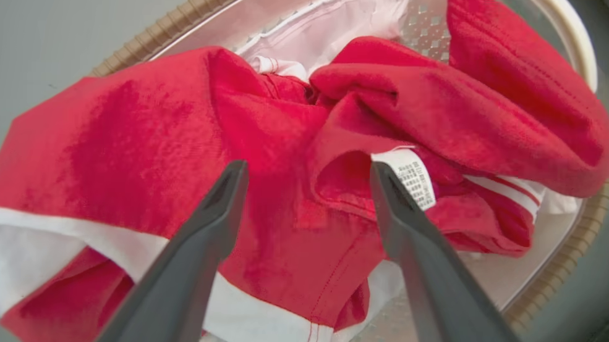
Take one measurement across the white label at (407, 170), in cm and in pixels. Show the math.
Physical size ≈ 3.2 cm
Endpoints: (387, 151), (435, 198)
Size in pixels = sqrt((435 - 387)^2 + (198 - 151)^2) = 67 px
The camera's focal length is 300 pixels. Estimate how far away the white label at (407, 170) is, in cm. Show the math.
Distance from the camera = focal length * physical size / size in pixels = 300 * 3.2 / 67 = 14.3 cm
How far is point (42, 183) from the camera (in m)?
0.099
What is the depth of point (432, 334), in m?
0.061
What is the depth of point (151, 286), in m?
0.061
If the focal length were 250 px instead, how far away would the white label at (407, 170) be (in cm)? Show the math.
Distance from the camera = focal length * physical size / size in pixels = 250 * 3.2 / 67 = 11.9 cm
